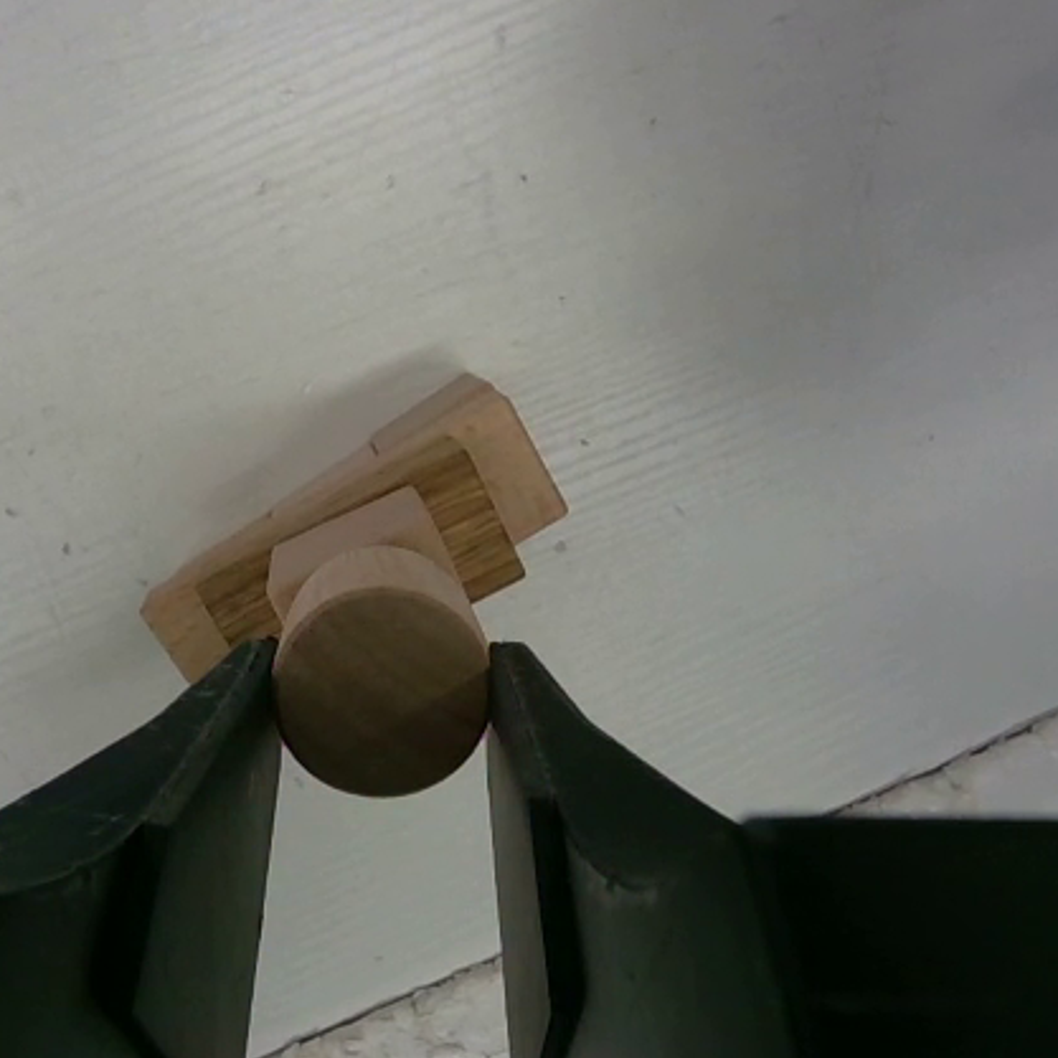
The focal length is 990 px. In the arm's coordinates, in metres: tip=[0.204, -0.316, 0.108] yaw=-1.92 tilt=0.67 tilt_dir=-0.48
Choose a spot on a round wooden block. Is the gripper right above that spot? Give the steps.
Round wooden block: pixel (381, 648)
Going straight down, the gripper lands at: (375, 711)
Gap right in the image ≈ 0.000 m
Gap up in the image ≈ 0.015 m
Image right, in the arm's axes = (cos(yaw), sin(yaw)) = (cos(-1.92), sin(-1.92)) = (-0.342, -0.940)
Image up, in the arm's axes = (-sin(yaw), cos(yaw)) = (0.940, -0.342)
Move = gap right × image right + gap up × image up = 0.000 × (-0.342, -0.940) + 0.015 × (0.940, -0.342) = (0.014, -0.005) m
Goal = tip + move = (0.204, -0.316) + (0.014, -0.005) = (0.218, -0.321) m
Distance to move = √(0.014² + (-0.005)²) = 0.015 m
Lined up (within 0.02 m)? 0.015 < 0.02, so yes
